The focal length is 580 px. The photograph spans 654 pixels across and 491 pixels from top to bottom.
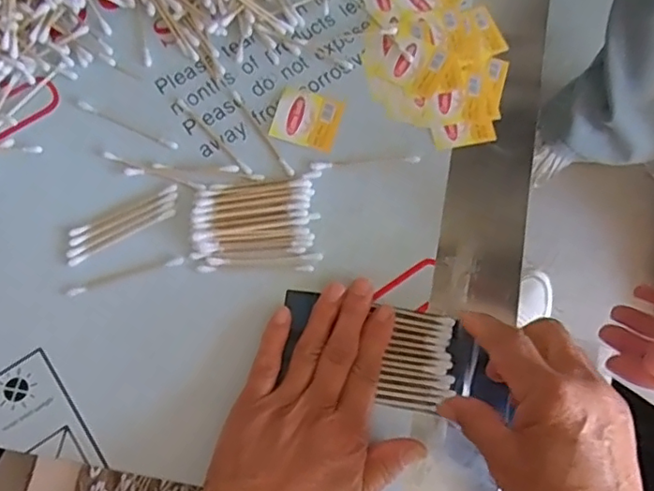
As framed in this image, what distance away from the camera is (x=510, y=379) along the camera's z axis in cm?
29.6

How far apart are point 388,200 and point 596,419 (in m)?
0.181

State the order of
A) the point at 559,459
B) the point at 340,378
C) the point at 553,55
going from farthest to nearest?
the point at 553,55, the point at 340,378, the point at 559,459

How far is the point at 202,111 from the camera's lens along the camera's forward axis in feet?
1.301

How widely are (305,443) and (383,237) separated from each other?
139 millimetres

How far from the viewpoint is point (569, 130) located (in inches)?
31.69

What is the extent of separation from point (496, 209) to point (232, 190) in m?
0.175

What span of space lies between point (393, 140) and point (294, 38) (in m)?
0.101

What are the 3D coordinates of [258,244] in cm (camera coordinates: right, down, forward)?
(-4.4, -0.1, 36.9)

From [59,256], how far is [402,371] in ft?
0.744

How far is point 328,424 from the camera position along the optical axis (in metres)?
0.322

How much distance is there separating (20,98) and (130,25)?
90 mm

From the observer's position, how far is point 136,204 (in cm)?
37.6

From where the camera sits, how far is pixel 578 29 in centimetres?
98.9

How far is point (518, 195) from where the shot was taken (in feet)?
1.285

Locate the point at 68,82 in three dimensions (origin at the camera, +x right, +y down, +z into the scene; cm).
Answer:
(-17.6, -11.1, 39.6)

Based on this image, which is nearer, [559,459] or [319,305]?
[559,459]

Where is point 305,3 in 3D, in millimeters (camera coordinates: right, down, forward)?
(-15, -174, 418)

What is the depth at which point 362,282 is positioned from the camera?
0.362 m

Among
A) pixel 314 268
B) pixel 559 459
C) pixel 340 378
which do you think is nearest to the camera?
pixel 559 459

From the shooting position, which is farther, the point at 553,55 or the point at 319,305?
the point at 553,55

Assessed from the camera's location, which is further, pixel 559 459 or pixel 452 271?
pixel 452 271

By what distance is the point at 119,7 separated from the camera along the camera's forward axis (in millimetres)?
412
